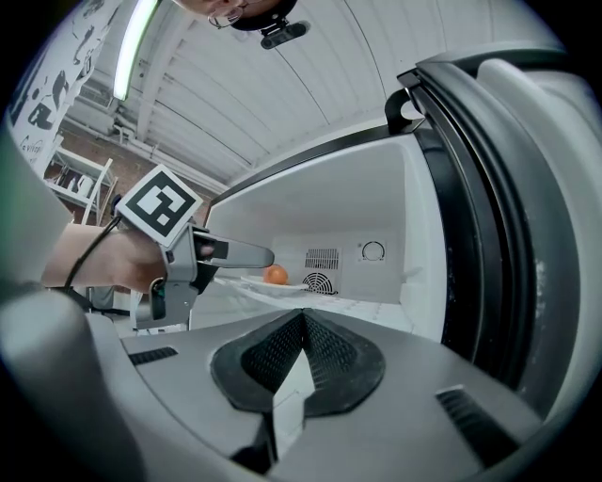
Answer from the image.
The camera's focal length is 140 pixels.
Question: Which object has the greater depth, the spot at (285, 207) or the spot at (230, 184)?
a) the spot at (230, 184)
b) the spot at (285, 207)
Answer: a

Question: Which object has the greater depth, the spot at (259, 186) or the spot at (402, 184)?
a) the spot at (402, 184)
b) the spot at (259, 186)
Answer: b

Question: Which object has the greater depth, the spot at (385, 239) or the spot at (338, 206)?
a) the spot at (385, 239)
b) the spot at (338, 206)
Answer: a

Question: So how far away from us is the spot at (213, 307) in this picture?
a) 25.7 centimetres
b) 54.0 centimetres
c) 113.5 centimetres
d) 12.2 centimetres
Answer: a

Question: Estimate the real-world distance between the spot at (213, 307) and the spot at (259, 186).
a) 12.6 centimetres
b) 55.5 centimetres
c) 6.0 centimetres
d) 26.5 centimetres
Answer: d

